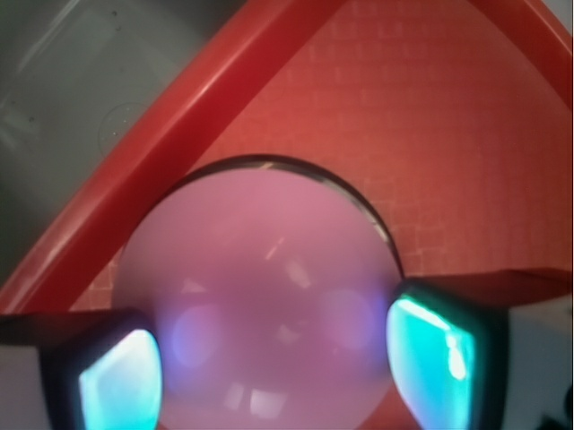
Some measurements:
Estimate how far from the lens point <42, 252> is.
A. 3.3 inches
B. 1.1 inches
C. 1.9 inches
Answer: A
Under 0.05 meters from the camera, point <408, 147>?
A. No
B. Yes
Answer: A
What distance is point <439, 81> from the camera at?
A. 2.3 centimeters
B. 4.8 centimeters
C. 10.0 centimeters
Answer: C
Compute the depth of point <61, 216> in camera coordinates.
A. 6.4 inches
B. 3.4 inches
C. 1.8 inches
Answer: B
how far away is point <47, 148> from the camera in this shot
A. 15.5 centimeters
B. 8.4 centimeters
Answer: A
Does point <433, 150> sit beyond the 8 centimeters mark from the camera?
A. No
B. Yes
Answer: B
